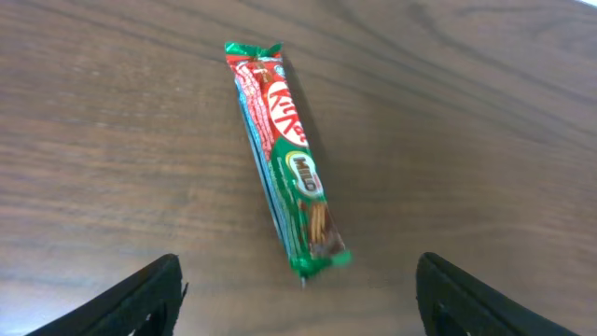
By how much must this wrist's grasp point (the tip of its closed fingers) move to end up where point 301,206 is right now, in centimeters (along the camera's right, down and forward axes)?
(0.3, -1.3, 6.8)

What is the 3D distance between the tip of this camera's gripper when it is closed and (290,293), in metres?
0.090

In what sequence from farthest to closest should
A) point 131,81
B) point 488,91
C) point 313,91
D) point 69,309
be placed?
point 488,91
point 313,91
point 131,81
point 69,309

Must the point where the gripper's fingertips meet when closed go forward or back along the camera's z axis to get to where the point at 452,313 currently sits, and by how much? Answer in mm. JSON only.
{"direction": "back", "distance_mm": 25}

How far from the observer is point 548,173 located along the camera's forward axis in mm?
236

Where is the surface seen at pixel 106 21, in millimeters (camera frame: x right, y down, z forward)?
(-118, -91, 187)

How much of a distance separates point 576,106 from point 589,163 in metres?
0.050

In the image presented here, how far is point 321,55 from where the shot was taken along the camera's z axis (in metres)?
0.214

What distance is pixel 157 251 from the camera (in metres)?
0.165

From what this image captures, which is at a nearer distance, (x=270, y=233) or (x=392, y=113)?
(x=270, y=233)

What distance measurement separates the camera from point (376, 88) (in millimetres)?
218

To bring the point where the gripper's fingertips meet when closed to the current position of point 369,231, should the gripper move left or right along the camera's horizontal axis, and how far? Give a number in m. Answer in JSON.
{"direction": "right", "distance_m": 0.048}

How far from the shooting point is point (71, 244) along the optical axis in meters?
0.157

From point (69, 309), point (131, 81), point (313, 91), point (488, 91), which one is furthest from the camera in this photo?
point (488, 91)

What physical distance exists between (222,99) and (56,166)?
9.8cm

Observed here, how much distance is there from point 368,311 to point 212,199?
4.58 inches

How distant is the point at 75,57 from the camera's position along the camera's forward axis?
0.583 feet

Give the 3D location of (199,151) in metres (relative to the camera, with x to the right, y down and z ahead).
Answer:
(-0.058, -0.009, 0.182)

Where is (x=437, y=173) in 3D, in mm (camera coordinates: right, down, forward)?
(101, 5, 214)

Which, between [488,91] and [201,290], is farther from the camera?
[488,91]

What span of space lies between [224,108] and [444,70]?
17.2 cm

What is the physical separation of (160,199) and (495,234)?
0.740ft

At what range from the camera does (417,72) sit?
0.229 meters

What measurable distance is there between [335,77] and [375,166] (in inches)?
2.70

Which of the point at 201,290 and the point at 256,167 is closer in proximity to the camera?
the point at 201,290

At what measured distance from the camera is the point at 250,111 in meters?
0.178

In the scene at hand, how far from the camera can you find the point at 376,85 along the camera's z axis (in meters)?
0.219
